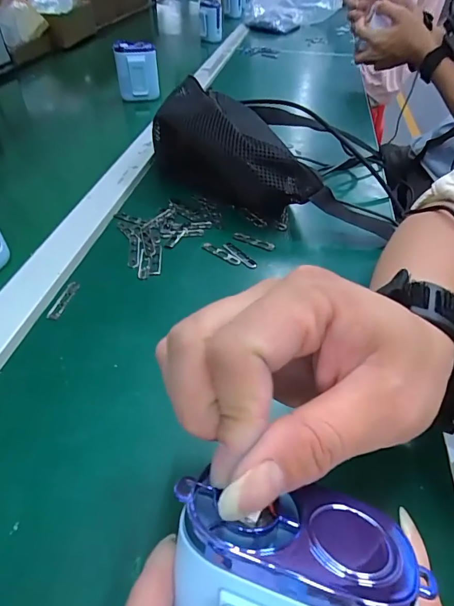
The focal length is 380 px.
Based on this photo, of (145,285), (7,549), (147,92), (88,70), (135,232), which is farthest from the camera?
(88,70)

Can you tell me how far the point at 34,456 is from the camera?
222 mm

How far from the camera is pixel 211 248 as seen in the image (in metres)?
0.371

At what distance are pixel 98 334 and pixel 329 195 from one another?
0.253 m

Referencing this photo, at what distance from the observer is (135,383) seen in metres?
0.262

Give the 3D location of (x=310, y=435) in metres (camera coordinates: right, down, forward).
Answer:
(0.025, 0.039, 0.114)

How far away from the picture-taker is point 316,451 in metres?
0.114

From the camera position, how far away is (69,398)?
9.86 inches

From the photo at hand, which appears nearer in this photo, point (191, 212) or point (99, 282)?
point (99, 282)

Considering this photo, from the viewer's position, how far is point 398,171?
822 mm

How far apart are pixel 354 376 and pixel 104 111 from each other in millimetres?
815

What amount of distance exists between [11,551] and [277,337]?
18.1 cm

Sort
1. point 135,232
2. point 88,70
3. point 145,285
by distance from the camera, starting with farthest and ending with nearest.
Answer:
point 88,70 > point 135,232 > point 145,285

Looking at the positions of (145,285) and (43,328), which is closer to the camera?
(43,328)

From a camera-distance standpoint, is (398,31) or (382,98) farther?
(382,98)

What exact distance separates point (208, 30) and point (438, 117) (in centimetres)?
68.0

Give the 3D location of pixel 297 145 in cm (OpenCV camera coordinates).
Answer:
(10.3, -22.9, 56.0)

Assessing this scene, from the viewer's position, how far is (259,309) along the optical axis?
0.127 m

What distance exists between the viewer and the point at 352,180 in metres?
0.481

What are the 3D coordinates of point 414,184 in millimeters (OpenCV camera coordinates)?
(394, -250, 809)

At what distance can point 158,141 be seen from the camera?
0.459m

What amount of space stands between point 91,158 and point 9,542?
73.2 cm
